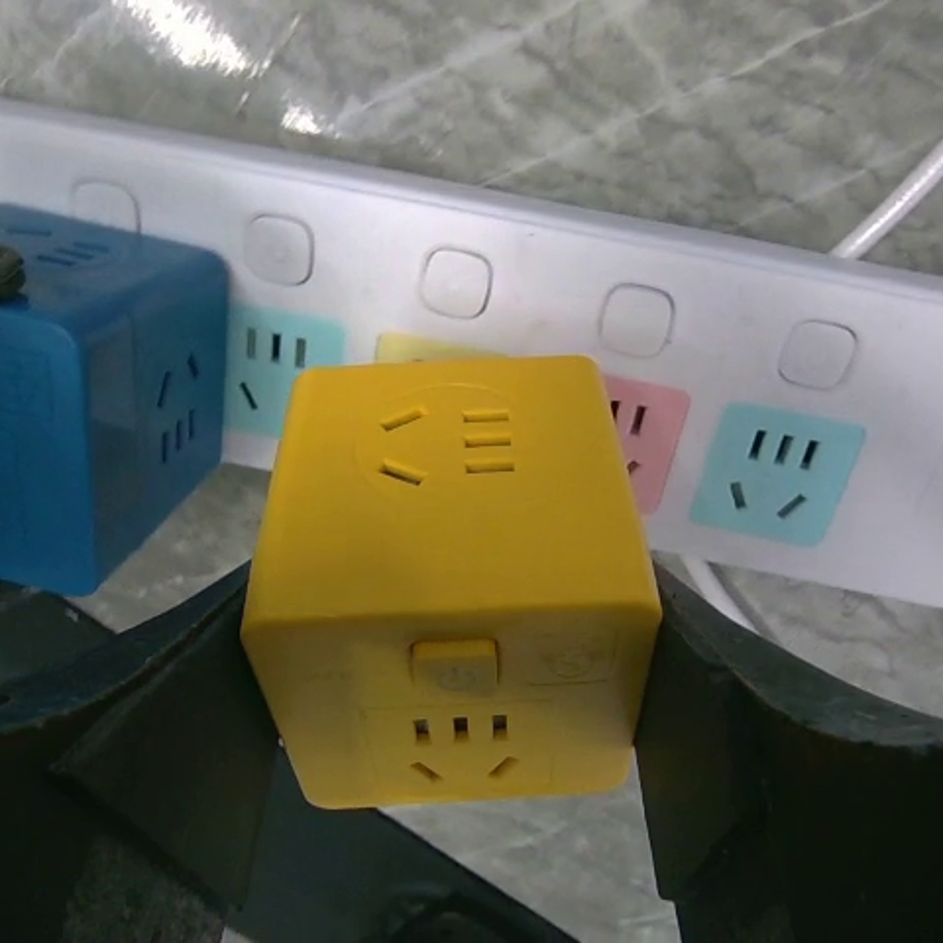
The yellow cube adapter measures 56 millimetres across.
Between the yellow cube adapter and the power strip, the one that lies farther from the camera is the power strip.
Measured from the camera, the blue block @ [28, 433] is 137 millimetres away.
